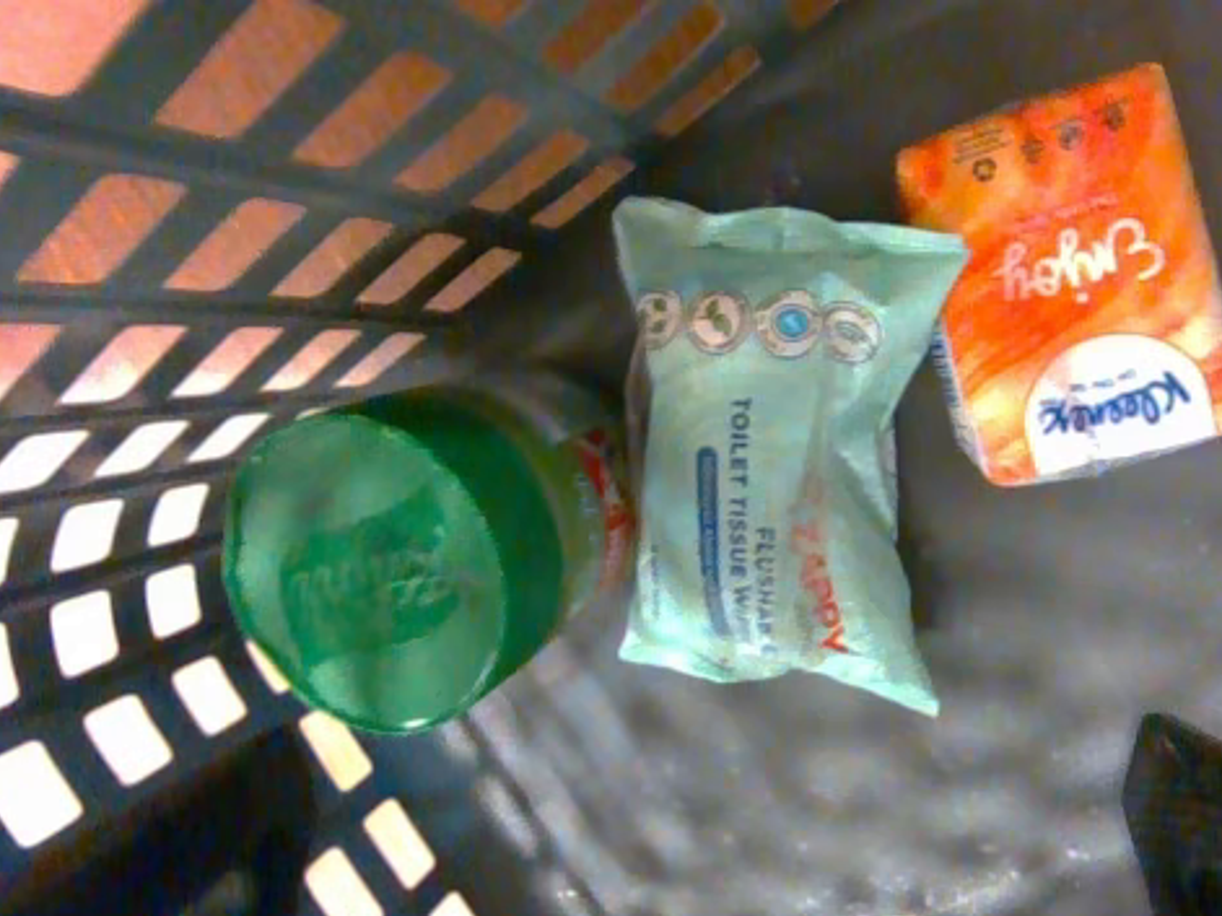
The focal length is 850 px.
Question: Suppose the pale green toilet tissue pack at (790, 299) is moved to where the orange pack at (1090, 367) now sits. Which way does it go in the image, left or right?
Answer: Right.

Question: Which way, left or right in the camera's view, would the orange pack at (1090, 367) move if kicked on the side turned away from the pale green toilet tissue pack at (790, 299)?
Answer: Left.

